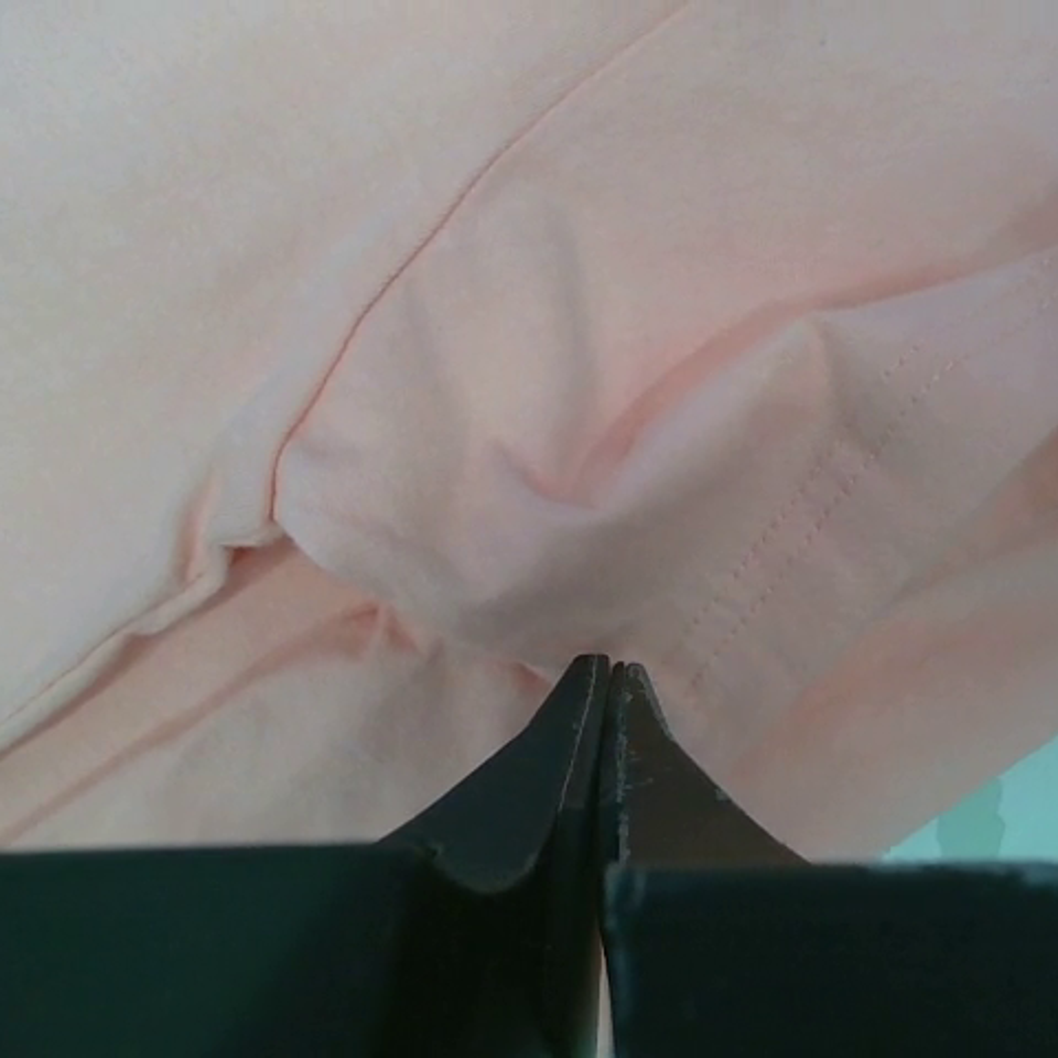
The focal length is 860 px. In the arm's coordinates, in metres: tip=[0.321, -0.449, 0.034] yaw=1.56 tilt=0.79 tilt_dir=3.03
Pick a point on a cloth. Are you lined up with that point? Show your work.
Cloth: pixel (664, 265)
Where the gripper would land if it went straight down: (607, 667)
Gap right in the image ≈ 0.009 m
Gap up in the image ≈ 0.072 m
Image right, in the arm's axes = (cos(yaw), sin(yaw)) = (cos(1.56), sin(1.56)) = (0.011, 1.000)
Image up, in the arm's axes = (-sin(yaw), cos(yaw)) = (-1.000, 0.011)
Move = gap right × image right + gap up × image up = 0.009 × (0.011, 1.000) + 0.072 × (-1.000, 0.011) = (-0.072, 0.010) m
New position = tip + move = (0.321, -0.449) + (-0.072, 0.010) = (0.249, -0.439) m
Distance to move = √((-0.072)² + 0.010²) = 0.073 m
Lined up (within 0.02 m)? 0.073 ≥ 0.02, so no
